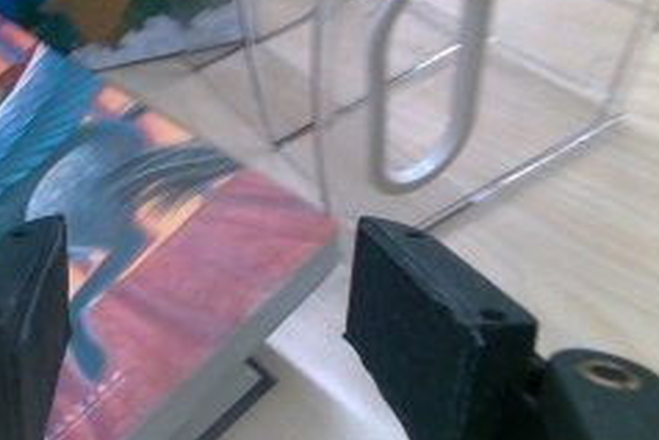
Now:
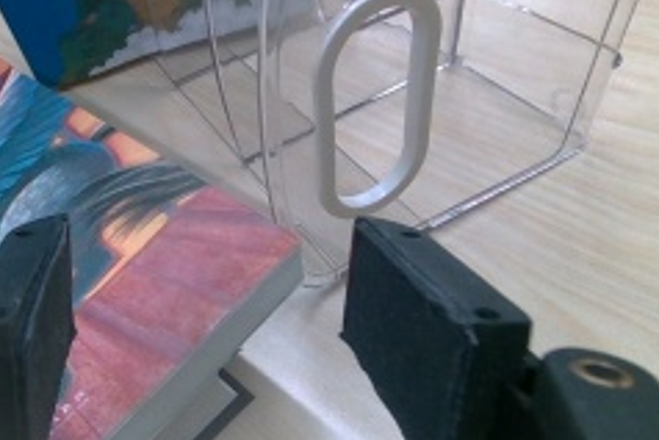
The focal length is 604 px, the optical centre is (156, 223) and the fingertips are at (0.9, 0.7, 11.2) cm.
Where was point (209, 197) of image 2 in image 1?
[245, 181]
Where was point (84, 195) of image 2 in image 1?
[116, 174]
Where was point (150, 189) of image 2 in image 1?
[186, 170]
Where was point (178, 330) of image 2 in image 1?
[216, 313]
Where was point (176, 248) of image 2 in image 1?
[212, 231]
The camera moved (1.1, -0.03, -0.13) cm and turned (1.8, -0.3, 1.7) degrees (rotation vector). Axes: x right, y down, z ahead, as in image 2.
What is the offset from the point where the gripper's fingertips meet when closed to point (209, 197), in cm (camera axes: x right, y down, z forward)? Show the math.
Same point in image 1: (245, 181)
Lens distortion: small
Without the rotation = (245, 181) rotated by (-1.8, 0.3, -1.7) degrees = (247, 197)
Shift in x = 247 − 209 = 38 px
Pixels from centre = 247 − 156 = 91 px
Depth = (focal length × move right − pixels from centre × move ahead) / shift = (604 × 1.1 − 91 × (-0.13)) / 38 = (664.4 − (-11.83)) / 38 = 676.23 / 38 = 17.8 cm
Right of the camera = (x − centre x) × depth / focal length = (209 − 156) × 17.8 / 604 = 1.6 cm
Down from the camera = (y − centre y) × depth / focal length = (197 − 223) × 17.8 / 604 = -0.8 cm
From the fingertips = (right, down, depth) − fingertips = (1.6, -0.8, 17.8) − (0.9, 0.7, 11.2) = (0.7, -1.5, 6.6) cm
Between the fingers? no
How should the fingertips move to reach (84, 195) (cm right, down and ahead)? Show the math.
Same point in image 1: (116, 174)
Lens distortion: small
Without the rotation = (116, 174) rotated by (-1.8, 0.3, -1.7) degrees = (118, 194)
Shift in x = 118 − 84 = 34 px
Pixels from centre = 118 − 156 = -38 px
Depth = (focal length × move right − pixels from centre × move ahead) / shift = (604 × 1.1 − (-38) × (-0.13)) / 34 = (664.4 − 4.94) / 34 = 659.46 / 34 = 19.4 cm
Right of the camera = (x − centre x) × depth / focal length = (84 − 156) × 19.4 / 604 = -2.3 cm
Down from the camera = (y − centre y) × depth / focal length = (195 − 223) × 19.4 / 604 = -0.9 cm
From the fingertips = (right, down, depth) − fingertips = (-2.3, -0.9, 19.4) − (0.9, 0.7, 11.2) = (-3.2, -1.6, 8.2) cm
Between the fingers? no
